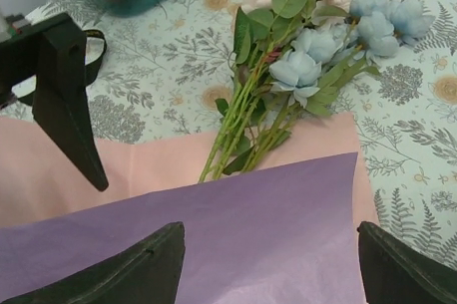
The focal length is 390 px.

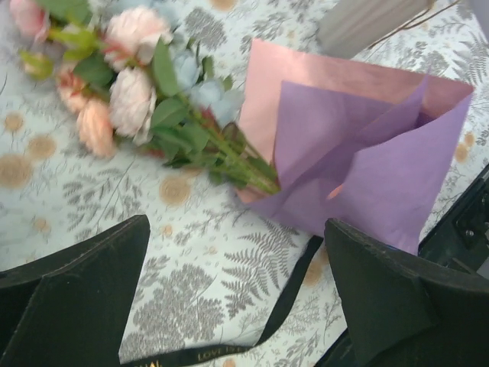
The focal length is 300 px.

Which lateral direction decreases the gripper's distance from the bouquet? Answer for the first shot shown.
Right.

